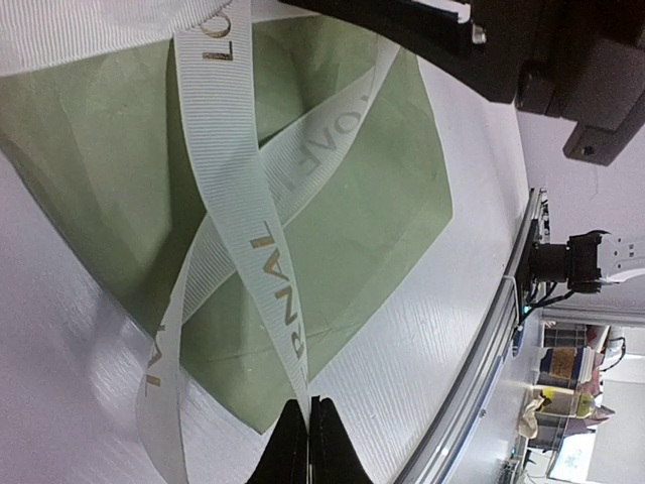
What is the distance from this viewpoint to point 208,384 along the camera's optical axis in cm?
11.1

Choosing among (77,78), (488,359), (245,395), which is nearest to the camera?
(77,78)

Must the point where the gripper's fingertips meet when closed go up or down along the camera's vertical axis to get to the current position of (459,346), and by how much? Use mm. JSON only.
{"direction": "down", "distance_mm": 54}

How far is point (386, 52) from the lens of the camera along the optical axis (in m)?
0.131

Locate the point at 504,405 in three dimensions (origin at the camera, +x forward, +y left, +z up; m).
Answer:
(0.456, -0.312, -0.278)

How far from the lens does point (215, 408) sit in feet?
0.390

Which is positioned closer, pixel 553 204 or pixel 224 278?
pixel 224 278

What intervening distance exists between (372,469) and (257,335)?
0.164m

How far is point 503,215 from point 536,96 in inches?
15.19

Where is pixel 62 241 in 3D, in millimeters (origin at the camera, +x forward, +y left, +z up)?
(83, 74, -2)

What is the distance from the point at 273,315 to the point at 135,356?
5.2cm

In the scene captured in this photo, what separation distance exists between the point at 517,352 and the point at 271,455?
0.534m

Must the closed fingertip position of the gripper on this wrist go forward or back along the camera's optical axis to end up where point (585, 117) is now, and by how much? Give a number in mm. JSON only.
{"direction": "back", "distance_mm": 32}

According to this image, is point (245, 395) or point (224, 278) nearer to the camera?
point (224, 278)

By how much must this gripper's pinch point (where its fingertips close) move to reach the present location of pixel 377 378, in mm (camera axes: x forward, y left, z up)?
(103, -39, -36)

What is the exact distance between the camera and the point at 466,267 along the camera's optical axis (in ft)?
0.983

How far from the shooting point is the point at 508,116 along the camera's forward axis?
0.465 metres

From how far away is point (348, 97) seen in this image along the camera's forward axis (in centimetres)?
12.2

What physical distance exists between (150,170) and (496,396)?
0.496 m

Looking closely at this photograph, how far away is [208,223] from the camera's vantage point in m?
0.093

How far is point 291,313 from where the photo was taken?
9.4cm

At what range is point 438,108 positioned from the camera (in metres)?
0.262

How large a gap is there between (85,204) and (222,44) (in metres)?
0.057

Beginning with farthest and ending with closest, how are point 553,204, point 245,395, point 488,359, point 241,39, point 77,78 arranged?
point 553,204, point 488,359, point 245,395, point 241,39, point 77,78

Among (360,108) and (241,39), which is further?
(360,108)

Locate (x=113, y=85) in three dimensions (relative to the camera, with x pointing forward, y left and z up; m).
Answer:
(0.068, 0.048, 0.036)

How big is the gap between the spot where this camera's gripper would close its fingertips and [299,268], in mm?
47
